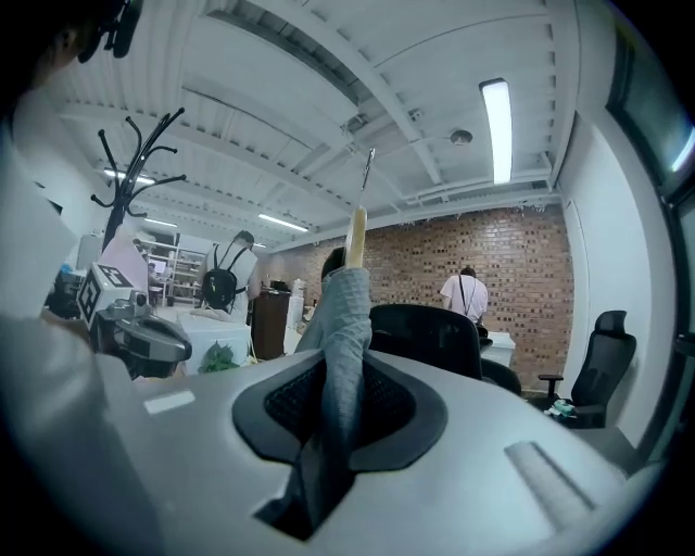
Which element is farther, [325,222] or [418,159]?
[325,222]

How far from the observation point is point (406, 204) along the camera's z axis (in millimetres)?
2597

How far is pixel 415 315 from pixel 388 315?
0.075 meters

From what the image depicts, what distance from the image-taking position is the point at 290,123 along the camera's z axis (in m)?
1.201

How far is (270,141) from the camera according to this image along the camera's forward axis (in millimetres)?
1638

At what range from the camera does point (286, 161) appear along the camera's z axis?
6.631ft

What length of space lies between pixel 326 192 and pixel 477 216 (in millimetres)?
2441

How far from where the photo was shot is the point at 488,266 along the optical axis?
172.3 cm

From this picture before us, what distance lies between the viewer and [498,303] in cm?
156.9

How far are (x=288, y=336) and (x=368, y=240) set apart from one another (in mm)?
2698

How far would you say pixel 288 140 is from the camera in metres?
1.640

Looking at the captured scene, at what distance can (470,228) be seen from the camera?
76.05 inches

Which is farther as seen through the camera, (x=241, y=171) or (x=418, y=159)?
(x=241, y=171)

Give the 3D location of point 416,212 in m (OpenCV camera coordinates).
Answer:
(1.117, -0.964, 2.451)

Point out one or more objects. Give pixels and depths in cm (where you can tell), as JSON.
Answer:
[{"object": "black office chair", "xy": [432, 339], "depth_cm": 32.4}, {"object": "coat rack", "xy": [128, 178]}]

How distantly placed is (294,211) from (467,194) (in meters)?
3.475

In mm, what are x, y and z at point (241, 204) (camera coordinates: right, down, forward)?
(-2401, -1525, 3192)

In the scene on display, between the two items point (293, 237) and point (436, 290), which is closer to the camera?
point (436, 290)
